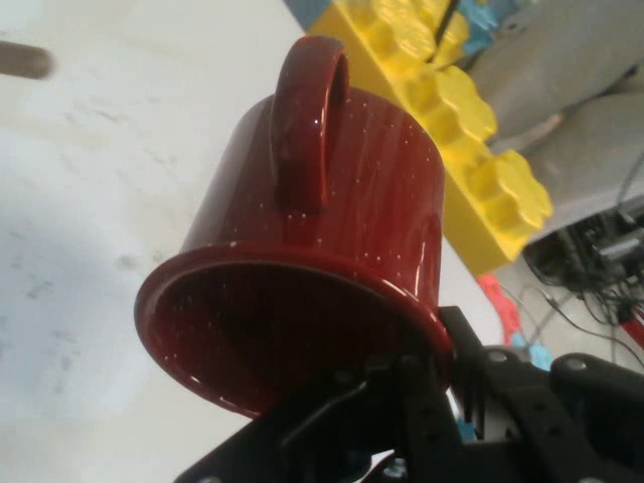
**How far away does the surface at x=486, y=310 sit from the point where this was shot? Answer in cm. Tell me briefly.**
Roughly 59.5 cm.

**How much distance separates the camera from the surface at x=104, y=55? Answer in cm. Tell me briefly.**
It's roughly 41.9 cm from the lens.

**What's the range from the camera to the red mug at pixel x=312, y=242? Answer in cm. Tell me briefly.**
It's roughly 14.0 cm from the lens.

